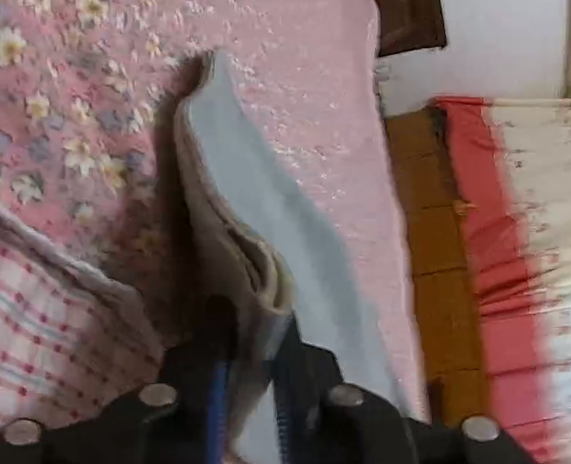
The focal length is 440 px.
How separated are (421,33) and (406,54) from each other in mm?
172

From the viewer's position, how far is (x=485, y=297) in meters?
2.181

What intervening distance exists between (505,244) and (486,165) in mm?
492

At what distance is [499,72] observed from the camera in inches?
97.21

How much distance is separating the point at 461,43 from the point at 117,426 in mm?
2786

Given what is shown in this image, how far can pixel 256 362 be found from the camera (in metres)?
0.106

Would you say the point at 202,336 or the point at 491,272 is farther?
the point at 491,272

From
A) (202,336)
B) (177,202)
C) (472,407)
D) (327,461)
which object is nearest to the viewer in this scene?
(327,461)

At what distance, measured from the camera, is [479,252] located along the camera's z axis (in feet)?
7.445

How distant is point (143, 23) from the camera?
139 millimetres

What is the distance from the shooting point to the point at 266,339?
0.104 metres

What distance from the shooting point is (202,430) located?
0.074 m

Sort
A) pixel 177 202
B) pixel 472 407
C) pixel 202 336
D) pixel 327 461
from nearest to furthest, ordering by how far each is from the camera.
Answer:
pixel 327 461 < pixel 202 336 < pixel 177 202 < pixel 472 407

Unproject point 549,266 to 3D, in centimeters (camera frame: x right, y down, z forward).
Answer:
(148.3, 22.1, 214.3)

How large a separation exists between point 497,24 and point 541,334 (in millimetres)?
1793

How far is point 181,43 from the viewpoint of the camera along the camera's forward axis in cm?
16.7

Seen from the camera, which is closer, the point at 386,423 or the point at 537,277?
the point at 386,423

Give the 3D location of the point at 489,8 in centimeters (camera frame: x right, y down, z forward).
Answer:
(124.0, -126.8, 214.3)

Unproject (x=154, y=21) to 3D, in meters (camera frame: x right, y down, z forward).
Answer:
(-0.049, -0.079, 0.147)

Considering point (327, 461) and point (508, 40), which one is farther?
point (508, 40)

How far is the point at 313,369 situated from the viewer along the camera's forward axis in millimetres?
96

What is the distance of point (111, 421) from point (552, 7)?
9.659ft

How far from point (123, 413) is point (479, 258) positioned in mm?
2450
